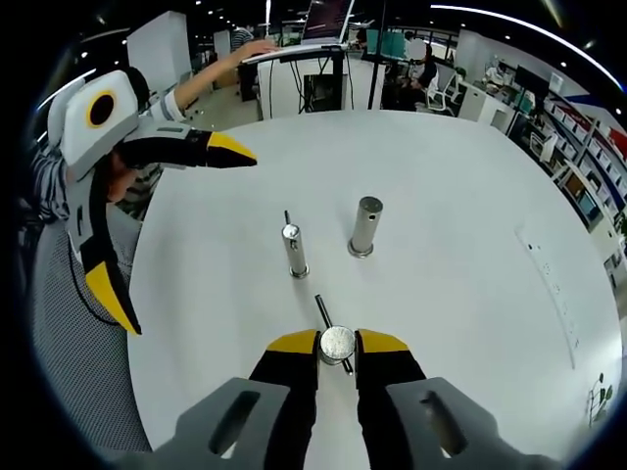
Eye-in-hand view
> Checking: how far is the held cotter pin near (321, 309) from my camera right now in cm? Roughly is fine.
~17 centimetres
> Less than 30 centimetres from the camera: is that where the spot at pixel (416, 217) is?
yep
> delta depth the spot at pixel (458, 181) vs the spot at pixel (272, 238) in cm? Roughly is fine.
~8 centimetres
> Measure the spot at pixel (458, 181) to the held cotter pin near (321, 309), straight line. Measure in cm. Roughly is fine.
~31 centimetres
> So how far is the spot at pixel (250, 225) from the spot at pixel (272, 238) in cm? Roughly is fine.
~4 centimetres
